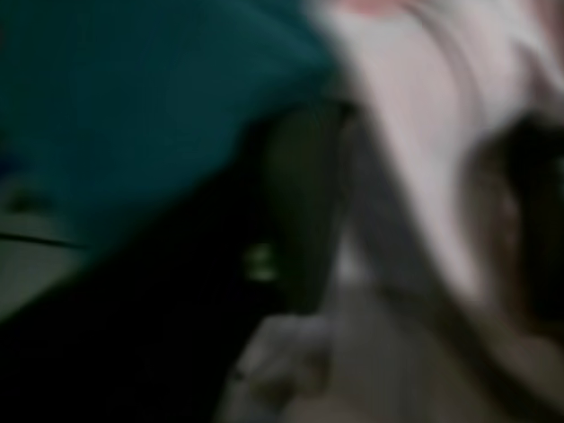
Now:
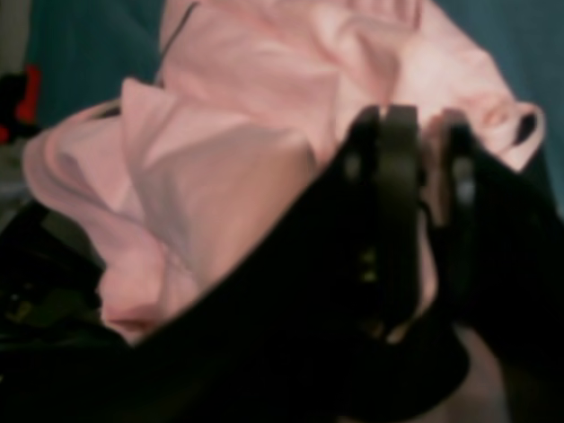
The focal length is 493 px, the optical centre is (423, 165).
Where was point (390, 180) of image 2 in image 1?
moved
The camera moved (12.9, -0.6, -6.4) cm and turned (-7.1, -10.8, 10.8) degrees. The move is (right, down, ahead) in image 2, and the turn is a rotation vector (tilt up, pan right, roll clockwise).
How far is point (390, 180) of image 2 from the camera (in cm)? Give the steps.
In image 1: it moved, so can't triangulate
Depth ≈ 9.0 cm
